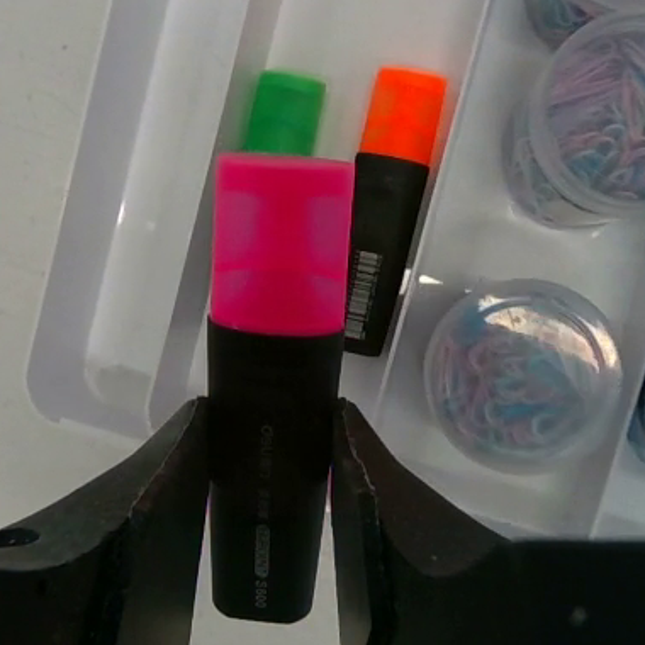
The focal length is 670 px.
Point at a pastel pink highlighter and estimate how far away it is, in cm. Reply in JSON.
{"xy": [284, 209], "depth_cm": 12.2}
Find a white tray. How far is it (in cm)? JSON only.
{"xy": [336, 2], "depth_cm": 25.7}
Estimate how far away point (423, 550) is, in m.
0.070
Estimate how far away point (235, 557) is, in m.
0.144
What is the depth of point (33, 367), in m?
0.247
